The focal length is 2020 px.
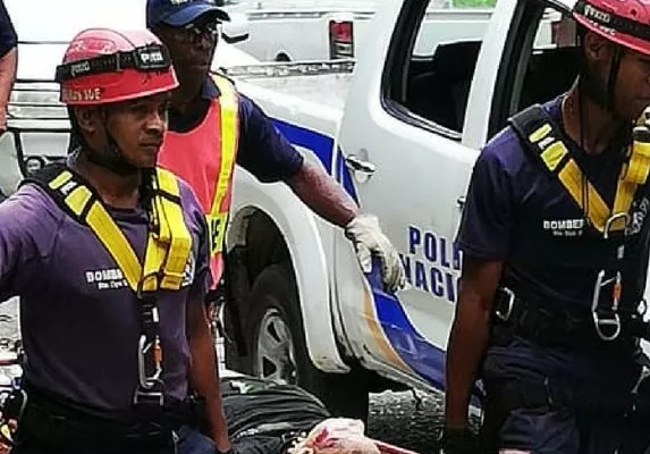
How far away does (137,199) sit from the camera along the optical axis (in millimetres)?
4224

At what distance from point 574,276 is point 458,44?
105 inches

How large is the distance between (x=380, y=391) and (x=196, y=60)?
109 inches

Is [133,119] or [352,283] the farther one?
[352,283]

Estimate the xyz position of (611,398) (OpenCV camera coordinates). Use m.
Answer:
(0.67, 0.40, 4.74)

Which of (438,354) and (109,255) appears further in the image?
(438,354)

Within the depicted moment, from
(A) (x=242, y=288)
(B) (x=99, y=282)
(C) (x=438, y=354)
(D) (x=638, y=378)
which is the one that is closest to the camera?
(B) (x=99, y=282)

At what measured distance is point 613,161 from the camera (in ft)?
15.2

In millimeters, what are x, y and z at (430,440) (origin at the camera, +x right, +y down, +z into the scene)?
(418, 847, 8023)

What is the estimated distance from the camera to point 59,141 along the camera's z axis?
12091 mm

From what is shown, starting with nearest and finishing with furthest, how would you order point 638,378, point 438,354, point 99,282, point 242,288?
point 99,282 < point 638,378 < point 438,354 < point 242,288

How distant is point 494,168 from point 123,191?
0.91 meters

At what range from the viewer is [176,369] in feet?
14.0

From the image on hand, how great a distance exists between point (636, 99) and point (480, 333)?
2.10ft

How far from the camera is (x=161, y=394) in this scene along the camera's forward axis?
419cm

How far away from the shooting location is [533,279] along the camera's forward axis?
467 cm

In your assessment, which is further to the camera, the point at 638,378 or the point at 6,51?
the point at 6,51

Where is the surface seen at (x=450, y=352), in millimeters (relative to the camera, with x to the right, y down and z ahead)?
(295, 294, 4764)

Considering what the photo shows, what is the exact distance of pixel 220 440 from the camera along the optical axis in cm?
448

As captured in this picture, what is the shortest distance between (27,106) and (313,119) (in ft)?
16.0

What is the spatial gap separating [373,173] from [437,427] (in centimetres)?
175

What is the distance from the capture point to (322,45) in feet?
55.5

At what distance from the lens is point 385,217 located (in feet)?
22.2
